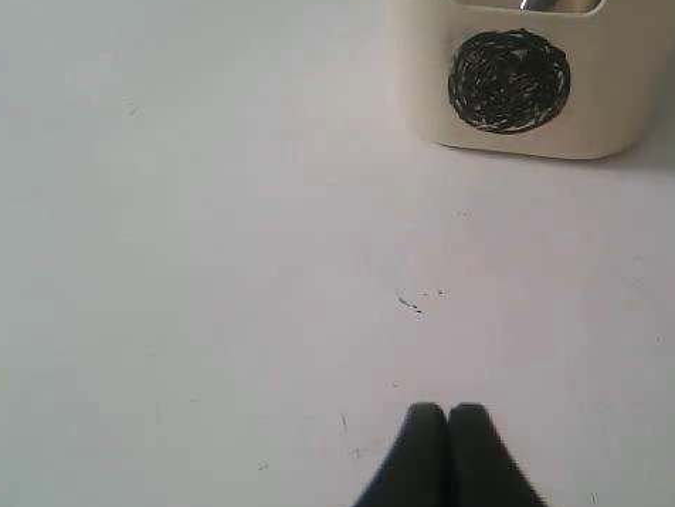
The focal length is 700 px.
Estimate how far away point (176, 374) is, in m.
0.299
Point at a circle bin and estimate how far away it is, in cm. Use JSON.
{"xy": [532, 57], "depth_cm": 36.7}
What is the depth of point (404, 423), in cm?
27.8
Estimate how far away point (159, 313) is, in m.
0.327
